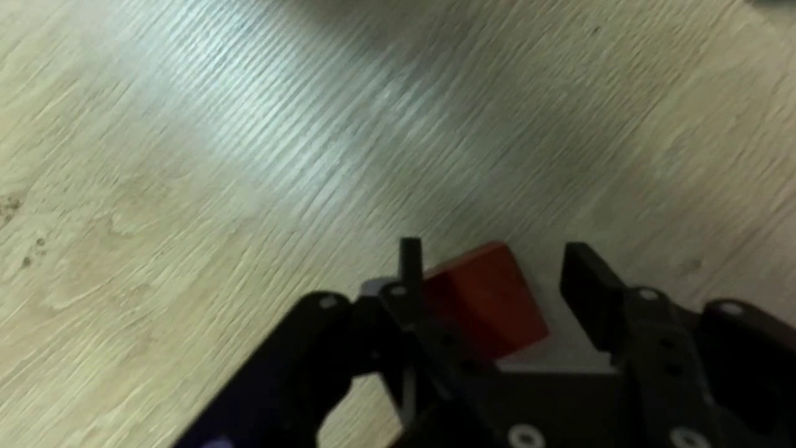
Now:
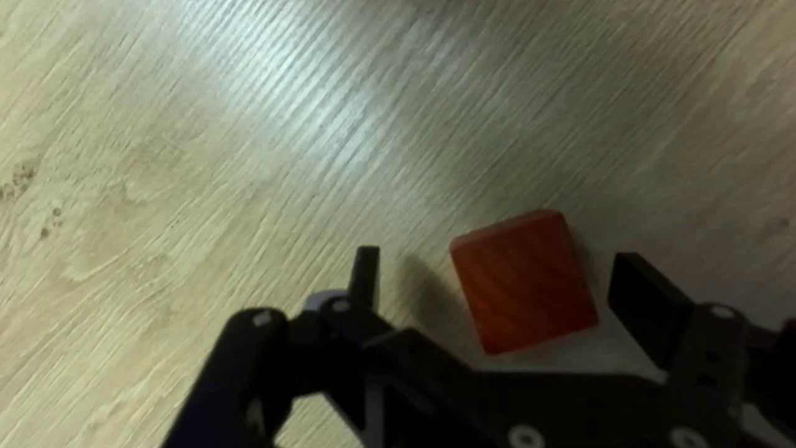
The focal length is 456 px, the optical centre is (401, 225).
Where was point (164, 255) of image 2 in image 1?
[147, 284]
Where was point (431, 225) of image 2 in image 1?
hidden
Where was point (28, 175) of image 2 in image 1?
[14, 206]
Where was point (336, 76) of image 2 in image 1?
[316, 127]
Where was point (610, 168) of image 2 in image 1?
[554, 215]
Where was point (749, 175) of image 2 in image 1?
[667, 223]
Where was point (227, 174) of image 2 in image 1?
[212, 210]
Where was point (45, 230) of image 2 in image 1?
[27, 259]
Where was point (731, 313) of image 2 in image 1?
on the gripper
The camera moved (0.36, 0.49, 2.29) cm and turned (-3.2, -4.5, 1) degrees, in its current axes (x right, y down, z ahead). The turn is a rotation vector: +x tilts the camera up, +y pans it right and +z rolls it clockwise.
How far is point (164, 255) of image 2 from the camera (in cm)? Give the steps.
Match in image 1: (147, 284)
Lens distortion: small
With the camera's turn undone = (147, 284) rotated by (3.2, 4.5, -1) degrees = (194, 260)
Disparity in x = 194 − 164 = 30 px
Pixels from centre = 194 − 401 = -207 px
Depth = (focal length × move right − pixels from centre × move ahead) / disparity = (456 × 0.36 − (-207) × 2.29) / 30 = (164.16 − (-474.03)) / 30 = 638.19 / 30 = 21.3 cm
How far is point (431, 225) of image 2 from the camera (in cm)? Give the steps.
Match in image 1: hidden, so can't triangulate
Depth ≈ 19.6 cm
